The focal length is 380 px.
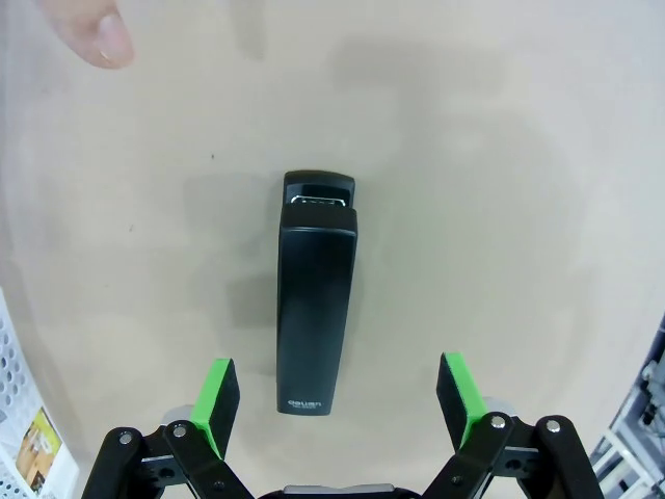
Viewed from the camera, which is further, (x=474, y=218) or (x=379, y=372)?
(x=379, y=372)

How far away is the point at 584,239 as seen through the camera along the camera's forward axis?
0.190 m

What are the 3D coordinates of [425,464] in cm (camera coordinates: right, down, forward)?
(6.7, 15.8, 25.2)

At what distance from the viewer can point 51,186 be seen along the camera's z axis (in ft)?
0.541

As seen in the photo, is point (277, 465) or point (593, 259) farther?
point (277, 465)

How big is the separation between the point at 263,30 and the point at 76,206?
0.134 meters

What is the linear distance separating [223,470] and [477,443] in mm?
62

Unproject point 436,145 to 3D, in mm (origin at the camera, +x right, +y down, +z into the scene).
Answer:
(47, -53, 169)

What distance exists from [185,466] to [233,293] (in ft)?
0.401

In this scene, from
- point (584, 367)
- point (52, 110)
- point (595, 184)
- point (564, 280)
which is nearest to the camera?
point (52, 110)

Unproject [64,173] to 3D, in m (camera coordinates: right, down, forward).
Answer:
(-0.147, -0.045, 0.163)

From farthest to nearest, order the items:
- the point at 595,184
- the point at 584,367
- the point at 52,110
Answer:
the point at 584,367, the point at 595,184, the point at 52,110

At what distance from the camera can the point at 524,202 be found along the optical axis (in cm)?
18.0

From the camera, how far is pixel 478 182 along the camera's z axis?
0.176 m

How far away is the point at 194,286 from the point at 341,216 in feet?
0.326

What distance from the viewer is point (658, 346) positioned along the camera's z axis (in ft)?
4.386

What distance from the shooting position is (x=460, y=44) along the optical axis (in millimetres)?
151

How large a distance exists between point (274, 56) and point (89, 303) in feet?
0.568

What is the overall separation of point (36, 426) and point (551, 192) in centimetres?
37.9

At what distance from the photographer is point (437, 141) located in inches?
6.63

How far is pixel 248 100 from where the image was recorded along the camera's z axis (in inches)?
6.23

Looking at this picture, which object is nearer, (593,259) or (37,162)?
(37,162)

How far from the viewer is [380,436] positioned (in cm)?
23.6
